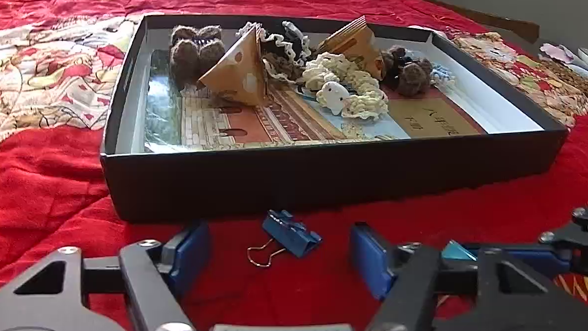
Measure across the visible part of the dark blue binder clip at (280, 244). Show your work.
Actual size ≈ 2.6 cm
Opposite edges: (263, 267), (297, 222)
Apparent size = √((297 − 263)² + (267 − 222)²) = 56 px
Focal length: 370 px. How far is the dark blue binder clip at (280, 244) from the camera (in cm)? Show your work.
Depth = focal length × actual size ÷ apparent size = 370 × 2.6 ÷ 56 = 17.2 cm
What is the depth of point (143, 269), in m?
0.089
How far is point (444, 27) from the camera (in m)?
0.575
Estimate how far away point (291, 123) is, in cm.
25.1
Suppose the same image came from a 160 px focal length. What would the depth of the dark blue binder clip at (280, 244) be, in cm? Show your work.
Depth = focal length × actual size ÷ apparent size = 160 × 2.6 ÷ 56 = 7.4 cm
